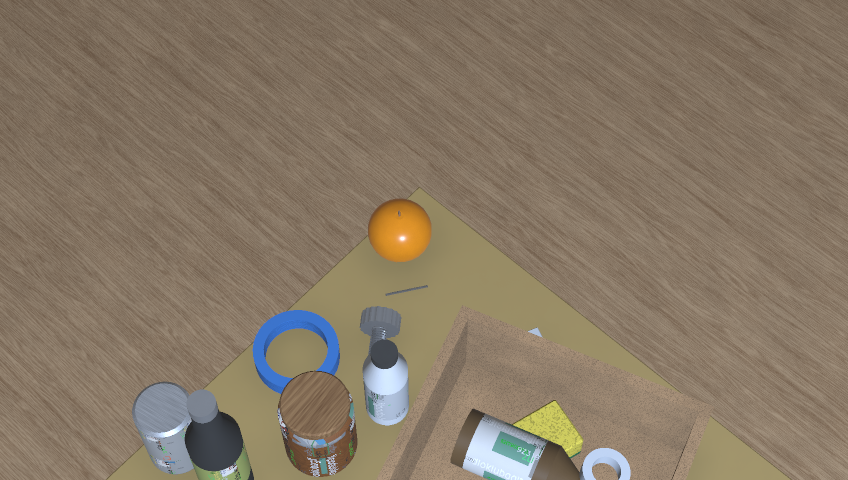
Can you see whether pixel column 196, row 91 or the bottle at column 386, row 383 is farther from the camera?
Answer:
Pixel column 196, row 91.
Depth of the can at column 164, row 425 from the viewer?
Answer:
1.62m.
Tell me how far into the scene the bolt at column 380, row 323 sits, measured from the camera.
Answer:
1.77m.
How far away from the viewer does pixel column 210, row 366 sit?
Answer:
2.52m.
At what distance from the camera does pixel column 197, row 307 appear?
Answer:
2.57m.
